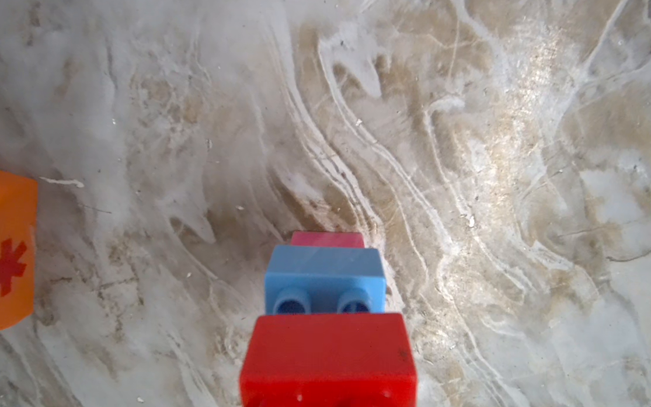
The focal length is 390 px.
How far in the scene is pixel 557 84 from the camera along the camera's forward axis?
0.160 meters

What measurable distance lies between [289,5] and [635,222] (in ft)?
0.567

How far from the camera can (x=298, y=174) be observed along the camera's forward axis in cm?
17.1

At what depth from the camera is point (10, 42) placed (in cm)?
16.1

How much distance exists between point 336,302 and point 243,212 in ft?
0.288

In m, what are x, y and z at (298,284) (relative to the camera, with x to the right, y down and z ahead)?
(-0.007, 0.020, 0.102)

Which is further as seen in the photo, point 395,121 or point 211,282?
point 211,282

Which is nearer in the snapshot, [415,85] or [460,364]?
[415,85]

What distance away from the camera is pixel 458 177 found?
17.0cm

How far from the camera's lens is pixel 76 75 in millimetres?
163

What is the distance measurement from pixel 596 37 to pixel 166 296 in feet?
0.694

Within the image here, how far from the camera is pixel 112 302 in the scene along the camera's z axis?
19.0 centimetres

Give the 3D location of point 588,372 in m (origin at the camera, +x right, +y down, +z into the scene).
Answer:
(0.136, 0.082, 0.194)

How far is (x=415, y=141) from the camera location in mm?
166

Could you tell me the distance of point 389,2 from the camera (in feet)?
0.504

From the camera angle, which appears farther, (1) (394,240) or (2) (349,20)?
(1) (394,240)

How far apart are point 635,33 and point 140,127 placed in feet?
0.658

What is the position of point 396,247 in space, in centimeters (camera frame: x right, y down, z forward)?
(3.2, 1.9, 17.9)

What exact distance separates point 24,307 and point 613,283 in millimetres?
277

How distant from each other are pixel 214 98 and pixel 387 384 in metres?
0.132

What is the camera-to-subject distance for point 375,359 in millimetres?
71
